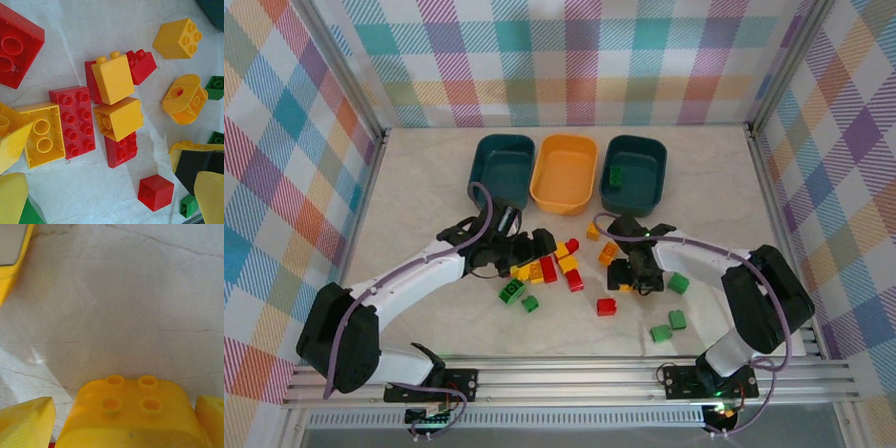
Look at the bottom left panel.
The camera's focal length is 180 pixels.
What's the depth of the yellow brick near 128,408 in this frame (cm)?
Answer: ~7.5 centimeters
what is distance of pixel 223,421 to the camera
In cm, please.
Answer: ~6.6 centimeters
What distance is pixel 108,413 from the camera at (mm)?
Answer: ~71 millimeters
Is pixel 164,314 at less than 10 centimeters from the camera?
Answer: yes
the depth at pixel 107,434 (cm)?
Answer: ~6.7 centimeters
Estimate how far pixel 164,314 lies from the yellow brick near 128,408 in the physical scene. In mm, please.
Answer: ~43 millimeters
